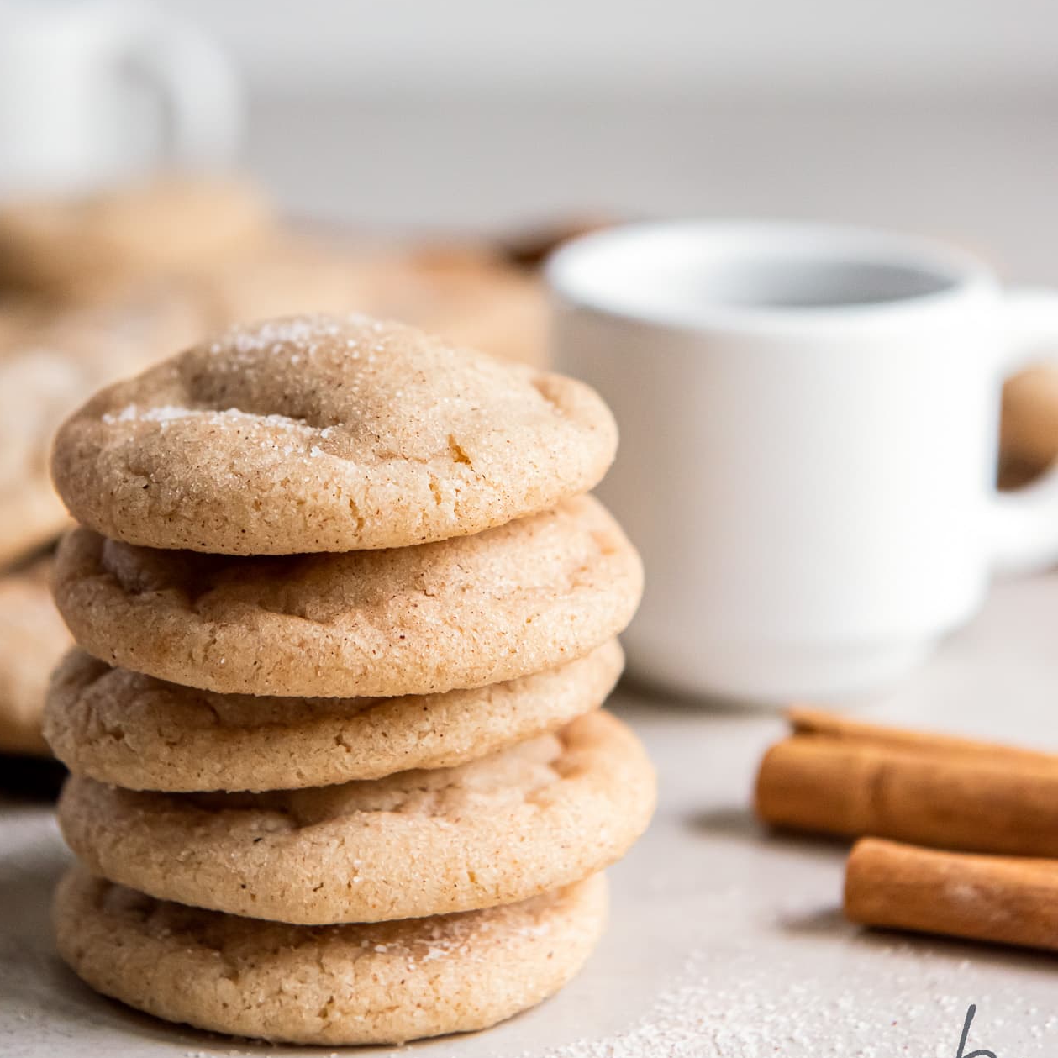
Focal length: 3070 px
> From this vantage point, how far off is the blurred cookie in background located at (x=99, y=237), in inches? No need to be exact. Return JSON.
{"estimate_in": 26}
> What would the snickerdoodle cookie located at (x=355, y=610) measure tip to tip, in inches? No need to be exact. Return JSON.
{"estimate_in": 3}
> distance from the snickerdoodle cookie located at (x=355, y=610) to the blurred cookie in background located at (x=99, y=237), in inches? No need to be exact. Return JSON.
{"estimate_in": 12}
